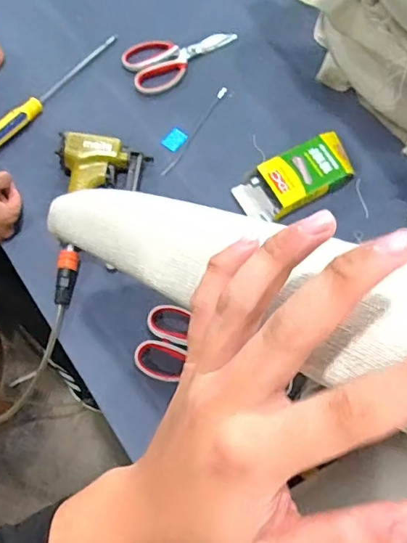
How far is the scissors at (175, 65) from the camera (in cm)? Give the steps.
Edges: (124, 52), (237, 39)
Physical size parallel to the image plane ≈ 18.6 cm
Size in the image = √((237 - 124)² + (52 - 39)²) = 114 px
Focal length ≈ 510 px
Distance = focal length · physical size / size in the image = 510 · 18.6 / 114 = 83.2 cm
